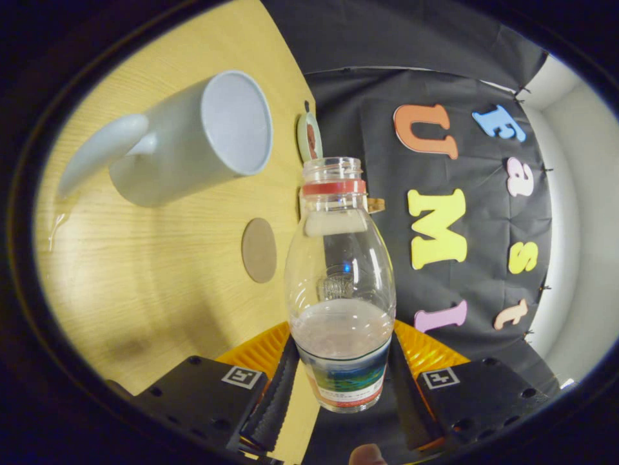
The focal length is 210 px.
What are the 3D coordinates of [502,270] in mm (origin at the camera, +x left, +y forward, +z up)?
(-984, 734, -218)

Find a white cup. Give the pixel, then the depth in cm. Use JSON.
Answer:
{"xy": [195, 139], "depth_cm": 7.2}

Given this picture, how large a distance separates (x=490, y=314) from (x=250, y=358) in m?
1.264

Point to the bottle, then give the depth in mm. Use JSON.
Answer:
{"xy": [339, 283], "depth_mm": 91}

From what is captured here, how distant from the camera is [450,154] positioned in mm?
745

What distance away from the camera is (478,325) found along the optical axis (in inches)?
29.56

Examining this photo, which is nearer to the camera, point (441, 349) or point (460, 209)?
point (441, 349)

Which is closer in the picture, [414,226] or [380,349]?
[380,349]

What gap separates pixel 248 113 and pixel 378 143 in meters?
0.811

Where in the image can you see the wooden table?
(137, 283)

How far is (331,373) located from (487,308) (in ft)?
3.859

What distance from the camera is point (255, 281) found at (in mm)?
308

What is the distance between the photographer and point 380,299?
0.301 feet

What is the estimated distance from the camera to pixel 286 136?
50.6 centimetres

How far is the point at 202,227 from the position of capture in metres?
0.226

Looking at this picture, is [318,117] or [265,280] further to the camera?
[318,117]

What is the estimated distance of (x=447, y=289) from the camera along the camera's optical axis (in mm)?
776

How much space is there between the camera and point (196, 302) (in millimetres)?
193

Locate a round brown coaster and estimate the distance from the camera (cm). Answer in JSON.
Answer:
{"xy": [258, 249], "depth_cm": 32.8}

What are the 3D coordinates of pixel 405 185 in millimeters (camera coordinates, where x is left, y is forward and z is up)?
(-385, 778, 224)

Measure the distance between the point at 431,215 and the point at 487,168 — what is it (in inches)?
18.34
